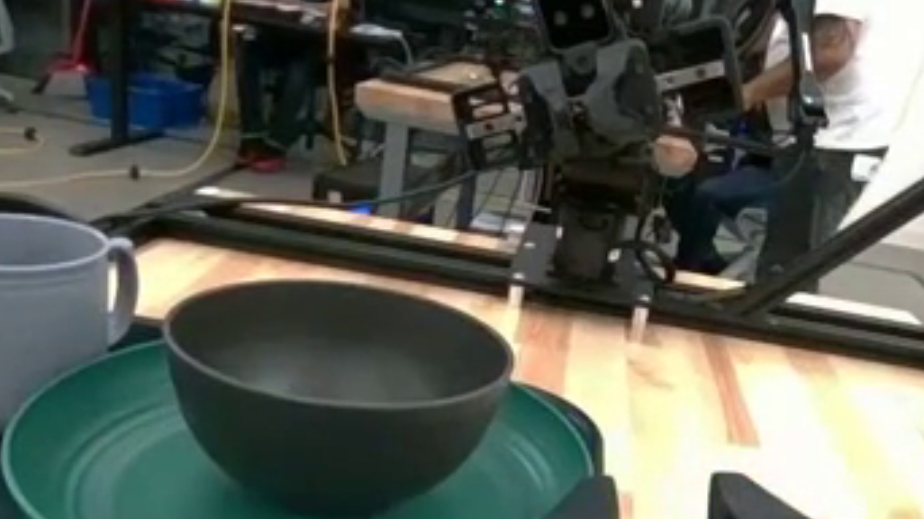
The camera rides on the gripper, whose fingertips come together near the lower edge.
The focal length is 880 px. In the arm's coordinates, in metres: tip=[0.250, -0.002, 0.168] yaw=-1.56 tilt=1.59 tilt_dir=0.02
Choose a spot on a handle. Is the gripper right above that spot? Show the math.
Handle: at (120, 250)
Where the gripper would land: below the picture
Gap right in the picture: about -0.243 m
Gap up in the picture: about 0.338 m
Picture right, in the arm's axes = (cos(yaw), sin(yaw)) = (cos(-1.56), sin(-1.56)) = (0.011, -1.000)
Picture up, in the arm's axes = (-sin(yaw), cos(yaw)) = (1.000, 0.011)
Move = gap right * picture right + gap up * picture up = -0.243 * (0.011, -1.000) + 0.338 * (1.000, 0.011) = (0.335, 0.247) m
Goal = tip + move = (0.250, -0.002) + (0.335, 0.247) = (0.585, 0.245) m
Distance to move = sqrt(0.335^2 + 0.247^2) = 0.416 m
Lined up (within 0.02 m)? 0.416 >= 0.02, so no
